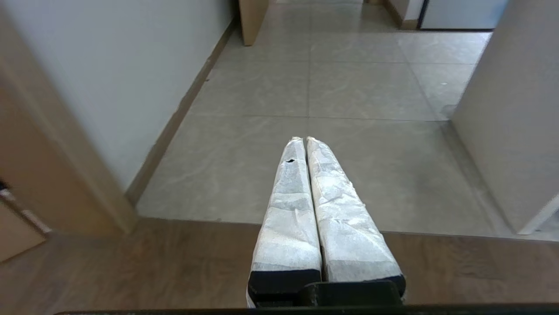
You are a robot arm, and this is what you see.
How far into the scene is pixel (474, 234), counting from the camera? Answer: 2.9 ft.
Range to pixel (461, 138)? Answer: 4.0 ft.
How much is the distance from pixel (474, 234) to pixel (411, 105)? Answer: 2.4 ft.
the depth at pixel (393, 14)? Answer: 7.6 ft.
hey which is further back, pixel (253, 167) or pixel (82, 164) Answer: Pixel (253, 167).
